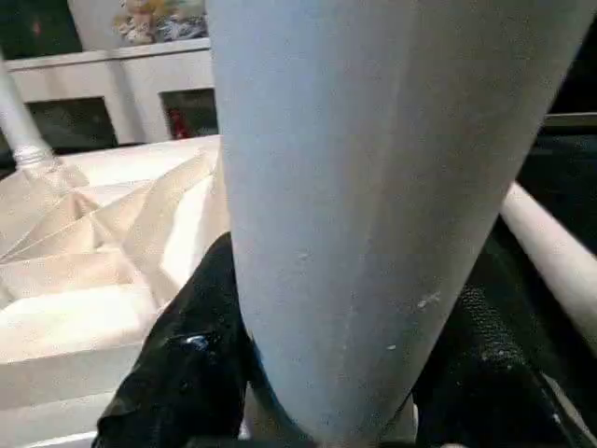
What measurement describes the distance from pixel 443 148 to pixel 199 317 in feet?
0.169

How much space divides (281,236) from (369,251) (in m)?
0.013

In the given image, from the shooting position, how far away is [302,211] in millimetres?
50

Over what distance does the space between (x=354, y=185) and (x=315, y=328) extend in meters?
0.027

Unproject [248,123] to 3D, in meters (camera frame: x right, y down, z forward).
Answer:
(-0.006, -0.013, 0.048)

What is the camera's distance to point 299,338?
6.3 centimetres

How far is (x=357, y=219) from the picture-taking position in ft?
0.159

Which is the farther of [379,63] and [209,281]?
[209,281]

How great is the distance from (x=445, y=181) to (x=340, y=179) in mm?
13

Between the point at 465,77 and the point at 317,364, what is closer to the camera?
the point at 465,77

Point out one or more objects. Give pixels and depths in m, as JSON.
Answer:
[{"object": "leg", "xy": [373, 215], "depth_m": 0.048}]

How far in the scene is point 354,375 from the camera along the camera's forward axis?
0.214 feet

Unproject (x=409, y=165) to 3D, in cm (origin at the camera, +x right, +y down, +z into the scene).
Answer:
(1.3, -0.7, 4.4)

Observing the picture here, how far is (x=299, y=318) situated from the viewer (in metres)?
0.061

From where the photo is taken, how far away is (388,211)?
4.7cm

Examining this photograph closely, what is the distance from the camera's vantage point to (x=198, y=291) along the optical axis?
7.6cm

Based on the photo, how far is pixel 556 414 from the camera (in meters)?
0.055
